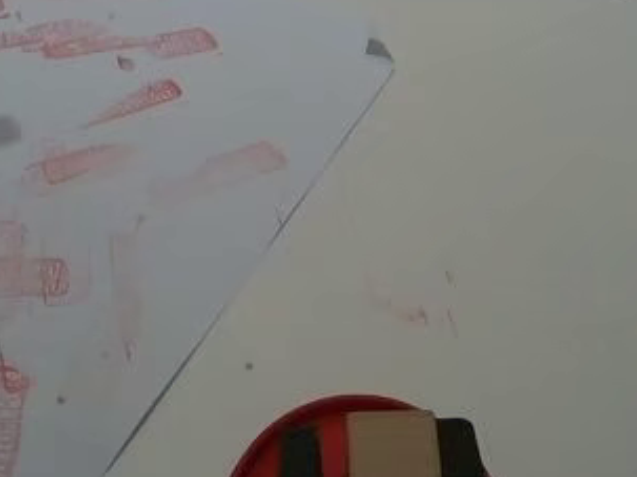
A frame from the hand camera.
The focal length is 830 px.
(1) What's the depth of the paper at pixel 1,154 in this frame, in cm? Leave out the unit.
Solution: 24.8
(2) Estimate depth: the point at 598,120. I need it in cm. Leave out the unit.
Solution: 28.0
(3) Let me know the depth of the tabletop at pixel 411,312. I need it in cm. Leave out the unit.
Solution: 22.9
(4) What distance is the point at 87,307 from the camera at, in cm? Leave out the unit.
Solution: 22.0
(5) dist the point at 589,263 to the paper at pixel 1,154, in cm? Leave out the unit.
Solution: 17.8
